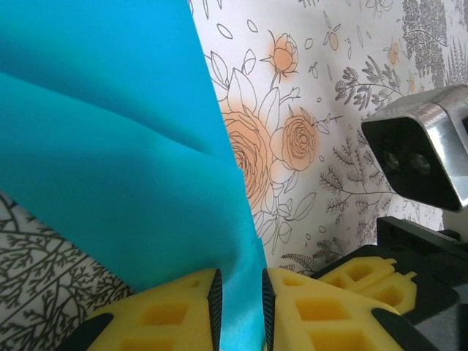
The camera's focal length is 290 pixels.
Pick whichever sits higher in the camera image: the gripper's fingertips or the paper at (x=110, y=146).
The paper at (x=110, y=146).

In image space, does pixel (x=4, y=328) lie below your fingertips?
Yes.

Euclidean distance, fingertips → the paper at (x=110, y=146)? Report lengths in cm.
5.8cm.

